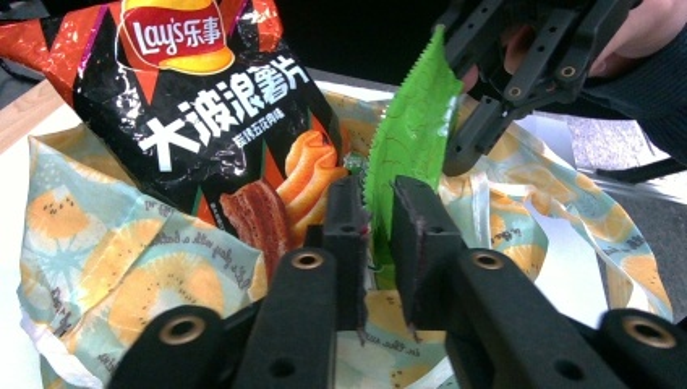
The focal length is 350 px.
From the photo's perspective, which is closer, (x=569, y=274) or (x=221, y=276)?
(x=221, y=276)

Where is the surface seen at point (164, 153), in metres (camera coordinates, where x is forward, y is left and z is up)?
(0.157, 0.080, 0.019)

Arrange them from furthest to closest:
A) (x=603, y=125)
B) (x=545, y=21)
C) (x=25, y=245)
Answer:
(x=603, y=125) > (x=545, y=21) > (x=25, y=245)

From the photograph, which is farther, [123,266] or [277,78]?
[277,78]

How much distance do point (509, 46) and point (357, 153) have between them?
0.11m

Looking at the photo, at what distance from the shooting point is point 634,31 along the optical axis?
19.7cm

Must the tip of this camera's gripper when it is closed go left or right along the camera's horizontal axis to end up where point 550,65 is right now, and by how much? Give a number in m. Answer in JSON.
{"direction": "right", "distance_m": 0.091}

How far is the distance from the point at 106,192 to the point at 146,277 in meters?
0.04

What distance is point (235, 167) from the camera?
0.17 metres

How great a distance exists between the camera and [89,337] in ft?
0.45

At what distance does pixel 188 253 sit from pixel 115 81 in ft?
0.27

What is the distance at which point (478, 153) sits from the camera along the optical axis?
0.18 m

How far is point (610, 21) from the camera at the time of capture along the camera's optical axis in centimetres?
15.8

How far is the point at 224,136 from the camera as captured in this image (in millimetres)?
173

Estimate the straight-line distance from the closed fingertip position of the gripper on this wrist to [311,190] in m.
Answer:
0.09

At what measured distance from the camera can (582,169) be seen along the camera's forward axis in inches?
47.61

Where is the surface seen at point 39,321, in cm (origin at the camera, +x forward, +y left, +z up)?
(13.8, 12.0, -5.0)

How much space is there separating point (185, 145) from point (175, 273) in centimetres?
5.8

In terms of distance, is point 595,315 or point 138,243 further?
point 595,315

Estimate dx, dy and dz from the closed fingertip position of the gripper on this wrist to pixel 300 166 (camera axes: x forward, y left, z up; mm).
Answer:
(86, 34, 24)

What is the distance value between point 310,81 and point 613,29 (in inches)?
6.19

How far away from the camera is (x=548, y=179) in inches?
10.05

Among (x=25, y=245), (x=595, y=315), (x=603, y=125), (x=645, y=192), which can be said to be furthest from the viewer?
(x=603, y=125)

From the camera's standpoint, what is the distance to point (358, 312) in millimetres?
81

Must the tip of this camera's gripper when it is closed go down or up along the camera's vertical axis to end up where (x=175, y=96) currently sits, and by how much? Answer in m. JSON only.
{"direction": "up", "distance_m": 0.054}

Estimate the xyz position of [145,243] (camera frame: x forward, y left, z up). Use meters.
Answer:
(0.149, 0.085, -0.021)

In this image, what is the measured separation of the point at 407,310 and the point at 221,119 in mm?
135
